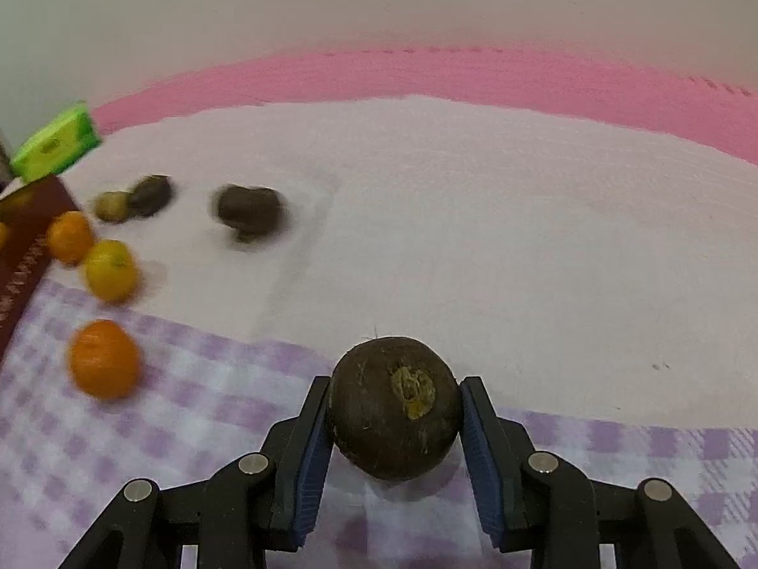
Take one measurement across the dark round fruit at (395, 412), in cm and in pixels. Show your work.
Real size ≈ 4.0 cm
Endpoints: (371, 340), (417, 476)
Apparent size = √((417 − 371)² + (476 − 340)²) = 144 px
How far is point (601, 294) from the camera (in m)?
0.17
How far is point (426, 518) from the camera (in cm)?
12.0
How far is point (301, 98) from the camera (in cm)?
35.4
